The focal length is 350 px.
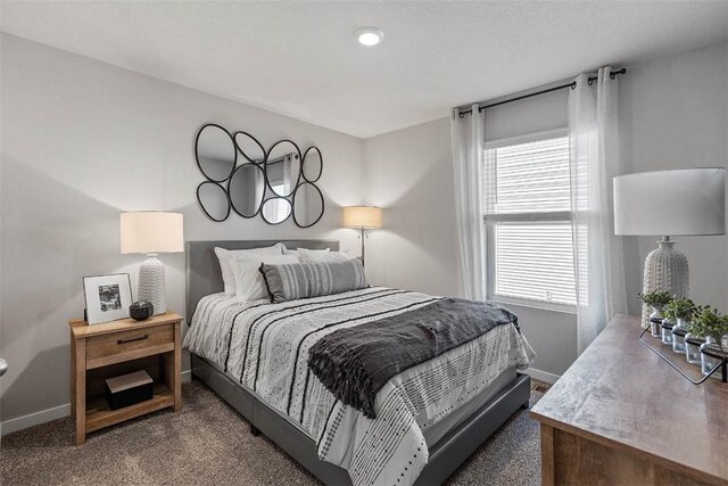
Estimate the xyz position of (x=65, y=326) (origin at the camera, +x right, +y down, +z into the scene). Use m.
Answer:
(-2.05, 0.57, 2.37)

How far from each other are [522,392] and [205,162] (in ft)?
10.2

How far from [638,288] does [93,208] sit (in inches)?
158

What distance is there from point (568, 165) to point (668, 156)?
627 mm

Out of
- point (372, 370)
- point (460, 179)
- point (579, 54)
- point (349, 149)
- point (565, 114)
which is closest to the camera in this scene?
point (372, 370)

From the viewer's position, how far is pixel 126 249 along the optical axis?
7.61 ft

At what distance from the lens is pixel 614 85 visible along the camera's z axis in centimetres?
258

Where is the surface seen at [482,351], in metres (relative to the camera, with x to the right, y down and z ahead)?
(0.69, 0.63, 2.00)

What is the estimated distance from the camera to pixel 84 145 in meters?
2.44

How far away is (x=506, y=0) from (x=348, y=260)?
2.20 m

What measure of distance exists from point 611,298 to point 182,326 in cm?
337

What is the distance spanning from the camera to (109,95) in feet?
8.37

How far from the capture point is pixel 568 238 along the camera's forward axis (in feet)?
9.59

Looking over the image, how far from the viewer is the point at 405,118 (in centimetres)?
373

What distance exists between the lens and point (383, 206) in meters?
4.24

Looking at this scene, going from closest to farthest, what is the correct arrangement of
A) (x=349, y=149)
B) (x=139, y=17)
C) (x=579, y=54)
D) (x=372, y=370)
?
(x=372, y=370) → (x=139, y=17) → (x=579, y=54) → (x=349, y=149)

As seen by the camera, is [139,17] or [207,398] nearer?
[139,17]

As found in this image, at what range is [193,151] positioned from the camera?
2.97m

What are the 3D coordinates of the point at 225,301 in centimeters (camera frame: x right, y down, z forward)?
(-106, 45, 267)

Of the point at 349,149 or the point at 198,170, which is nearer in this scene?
the point at 198,170

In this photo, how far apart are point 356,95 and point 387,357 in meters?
2.41

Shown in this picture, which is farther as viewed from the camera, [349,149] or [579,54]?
[349,149]

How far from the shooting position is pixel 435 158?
147 inches
